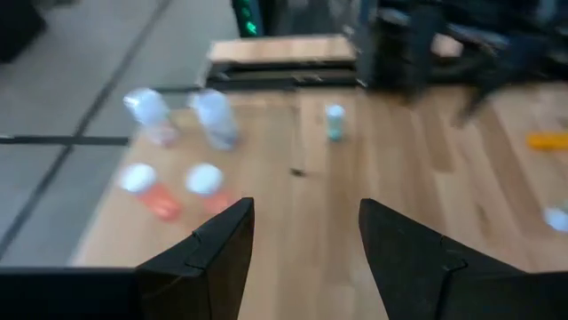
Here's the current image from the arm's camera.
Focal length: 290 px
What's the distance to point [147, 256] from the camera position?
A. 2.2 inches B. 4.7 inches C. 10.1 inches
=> C
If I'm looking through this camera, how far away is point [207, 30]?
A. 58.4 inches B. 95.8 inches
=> B
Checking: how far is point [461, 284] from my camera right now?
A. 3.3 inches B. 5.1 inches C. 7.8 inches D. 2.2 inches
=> D
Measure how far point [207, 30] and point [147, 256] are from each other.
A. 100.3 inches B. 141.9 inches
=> A
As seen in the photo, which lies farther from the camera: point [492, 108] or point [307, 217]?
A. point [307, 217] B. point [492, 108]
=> B
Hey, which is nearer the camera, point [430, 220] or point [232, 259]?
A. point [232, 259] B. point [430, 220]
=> A
